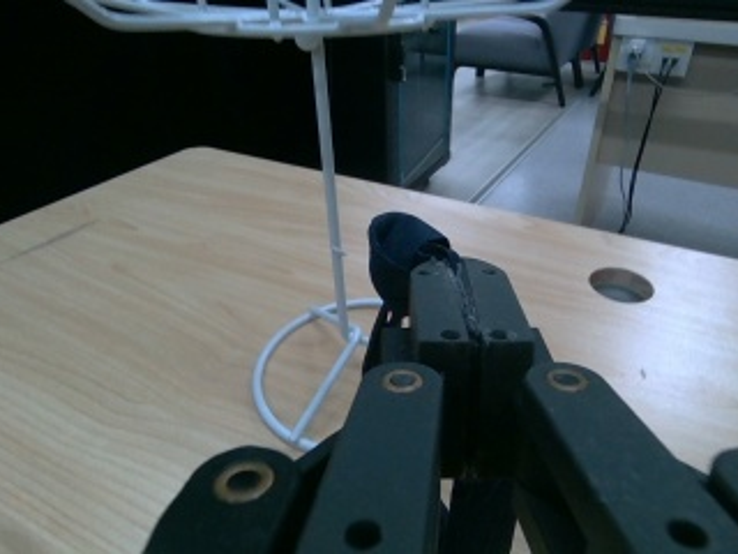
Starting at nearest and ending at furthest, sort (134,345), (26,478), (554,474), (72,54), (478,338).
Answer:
(554,474) → (478,338) → (26,478) → (134,345) → (72,54)

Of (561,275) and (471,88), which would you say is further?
(471,88)

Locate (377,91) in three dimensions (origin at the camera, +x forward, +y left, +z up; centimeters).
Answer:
(147.0, -2.7, 54.4)

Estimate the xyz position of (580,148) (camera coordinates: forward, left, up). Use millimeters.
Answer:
(2338, -1023, 620)

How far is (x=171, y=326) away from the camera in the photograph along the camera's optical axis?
368 millimetres

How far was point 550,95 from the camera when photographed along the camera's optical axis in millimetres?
3126

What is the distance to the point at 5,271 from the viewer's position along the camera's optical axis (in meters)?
0.438

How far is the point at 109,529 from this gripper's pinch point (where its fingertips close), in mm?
223

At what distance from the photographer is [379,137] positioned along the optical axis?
1542 millimetres

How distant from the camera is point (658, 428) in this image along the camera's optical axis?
270mm

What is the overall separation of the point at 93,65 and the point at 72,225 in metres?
0.789

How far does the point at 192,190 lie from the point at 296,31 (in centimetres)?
39.1

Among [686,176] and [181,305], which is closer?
[181,305]

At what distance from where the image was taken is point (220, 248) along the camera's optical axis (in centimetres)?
45.6

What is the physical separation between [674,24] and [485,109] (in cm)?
185.7

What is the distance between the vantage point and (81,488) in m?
0.264

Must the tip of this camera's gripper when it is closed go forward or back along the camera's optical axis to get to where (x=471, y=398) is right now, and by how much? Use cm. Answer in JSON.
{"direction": "back", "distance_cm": 2.8}

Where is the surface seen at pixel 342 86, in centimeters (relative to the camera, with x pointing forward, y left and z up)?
(148.2, 7.4, 55.9)

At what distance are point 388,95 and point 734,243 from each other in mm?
1262

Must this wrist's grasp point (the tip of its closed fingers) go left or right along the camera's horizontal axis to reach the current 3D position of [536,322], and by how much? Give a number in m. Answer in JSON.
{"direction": "right", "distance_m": 0.101}

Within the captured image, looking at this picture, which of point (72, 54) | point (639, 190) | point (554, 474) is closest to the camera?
point (554, 474)

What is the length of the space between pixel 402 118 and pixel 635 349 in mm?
1412

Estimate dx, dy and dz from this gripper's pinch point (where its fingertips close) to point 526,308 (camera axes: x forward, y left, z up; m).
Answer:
(0.253, -0.099, -0.017)

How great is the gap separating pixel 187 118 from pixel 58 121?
346 millimetres

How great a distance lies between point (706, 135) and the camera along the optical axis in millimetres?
1210

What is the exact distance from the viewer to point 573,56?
294.9cm

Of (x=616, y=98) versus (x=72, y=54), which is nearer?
(x=72, y=54)
